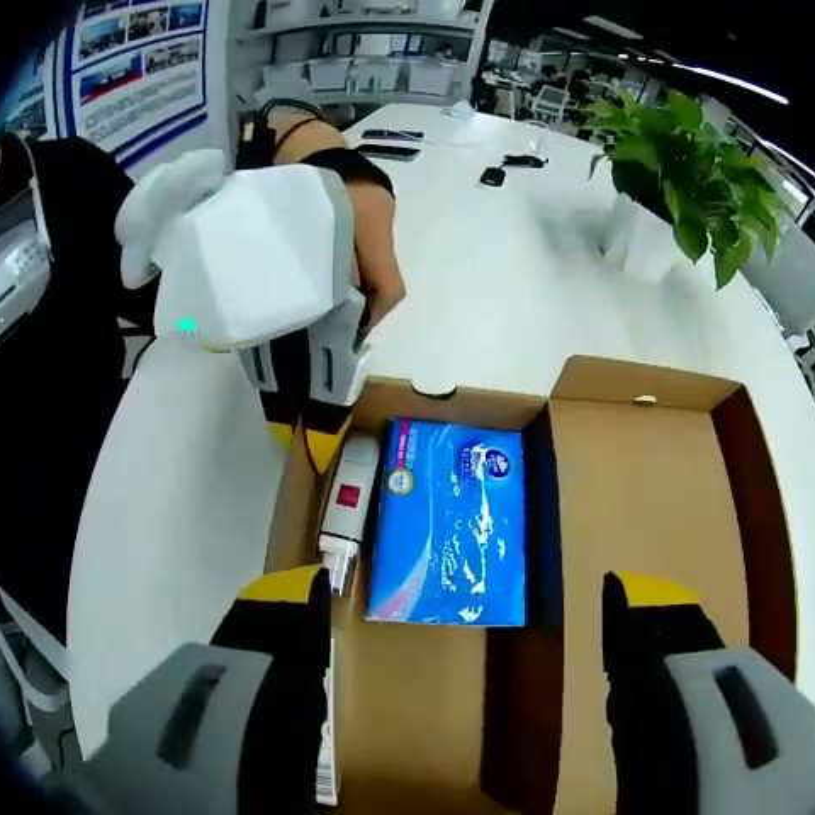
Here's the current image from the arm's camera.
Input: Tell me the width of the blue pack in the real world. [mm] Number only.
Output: 93
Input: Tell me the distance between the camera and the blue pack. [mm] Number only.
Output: 217
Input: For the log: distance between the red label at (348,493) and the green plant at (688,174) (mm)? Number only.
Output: 555
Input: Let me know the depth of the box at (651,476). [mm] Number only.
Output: 207
